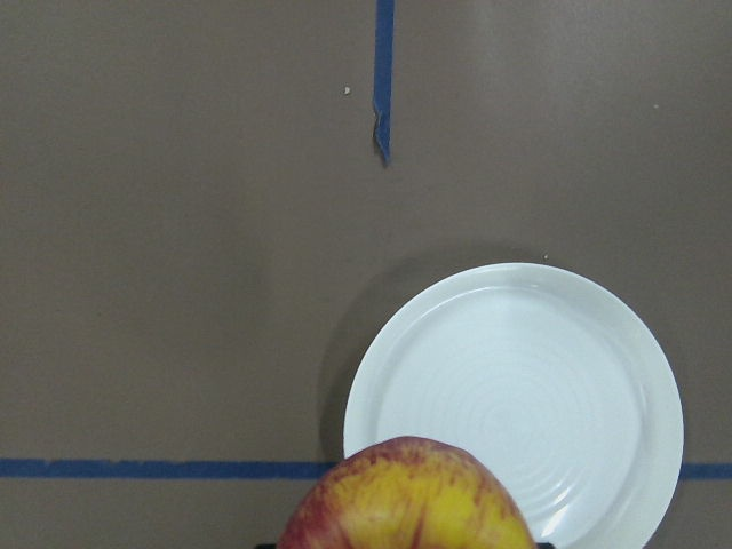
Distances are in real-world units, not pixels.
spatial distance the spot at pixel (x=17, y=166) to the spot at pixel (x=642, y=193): 34.7 cm
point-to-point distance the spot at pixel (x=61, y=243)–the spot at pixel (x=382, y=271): 17.2 cm
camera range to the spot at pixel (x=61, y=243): 28.0 cm
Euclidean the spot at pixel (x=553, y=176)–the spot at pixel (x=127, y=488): 29.1 cm
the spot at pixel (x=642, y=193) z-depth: 31.2 cm
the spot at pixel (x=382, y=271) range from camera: 29.6 cm
